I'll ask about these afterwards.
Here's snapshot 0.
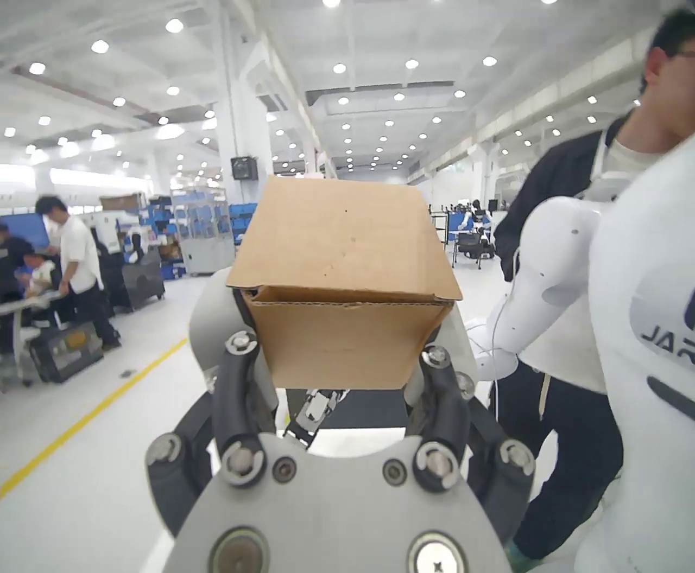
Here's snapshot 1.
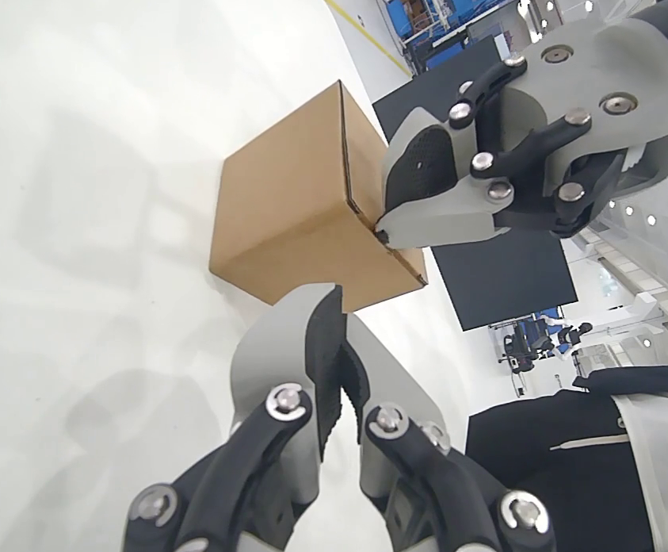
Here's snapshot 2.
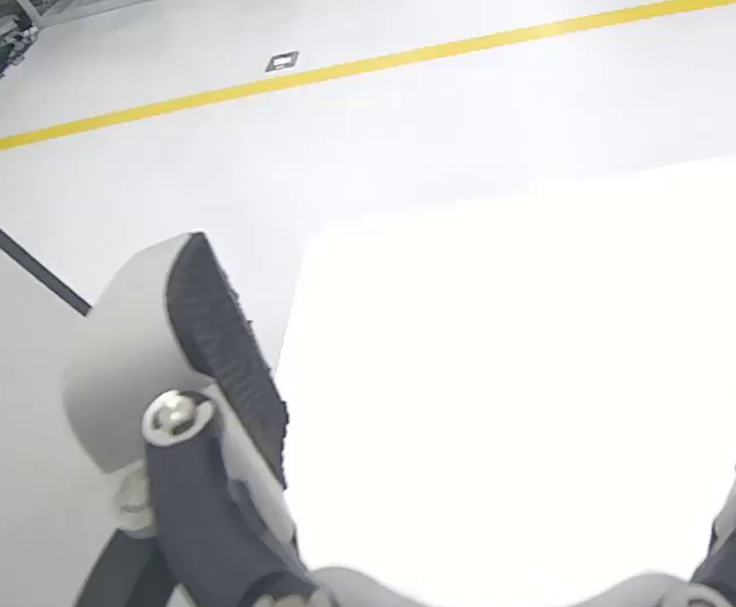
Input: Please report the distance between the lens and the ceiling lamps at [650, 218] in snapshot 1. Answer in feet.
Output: 21.9
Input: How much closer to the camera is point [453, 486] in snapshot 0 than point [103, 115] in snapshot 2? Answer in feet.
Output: 7.8
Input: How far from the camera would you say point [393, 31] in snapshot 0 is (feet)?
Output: 20.3
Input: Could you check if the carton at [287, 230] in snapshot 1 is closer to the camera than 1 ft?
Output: Yes
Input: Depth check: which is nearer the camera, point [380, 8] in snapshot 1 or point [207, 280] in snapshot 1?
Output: point [207, 280] in snapshot 1
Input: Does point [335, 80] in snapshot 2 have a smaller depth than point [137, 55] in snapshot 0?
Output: Yes
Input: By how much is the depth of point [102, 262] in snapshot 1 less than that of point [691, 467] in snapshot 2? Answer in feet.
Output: 0.4
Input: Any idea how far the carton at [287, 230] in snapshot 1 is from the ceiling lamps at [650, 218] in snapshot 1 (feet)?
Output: 28.7
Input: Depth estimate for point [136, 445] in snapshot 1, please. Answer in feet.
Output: 0.4
